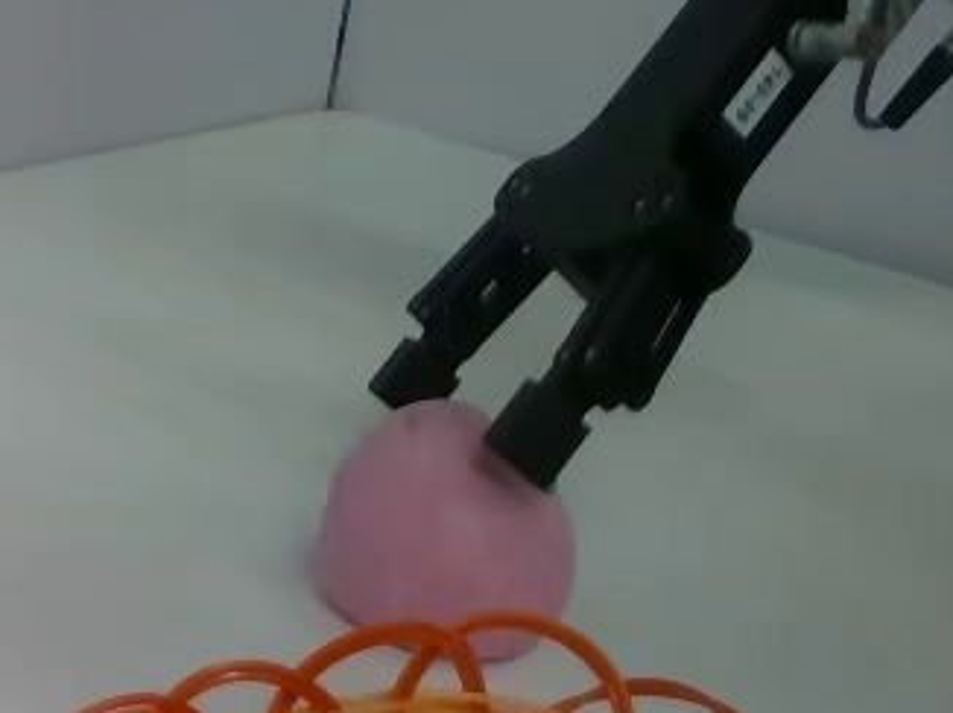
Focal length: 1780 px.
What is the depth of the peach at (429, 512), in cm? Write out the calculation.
Real size ≈ 5.9 cm
Edge pixels: (326, 517), (565, 506)
Apparent size = √((565 - 326)² + (517 - 506)²) = 239 px
Distance from the camera = focal length × real size / apparent size = 1780 × 5.9 / 239 = 43.9 cm
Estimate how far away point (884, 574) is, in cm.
54.3
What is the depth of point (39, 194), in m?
0.731
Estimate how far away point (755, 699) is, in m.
0.453
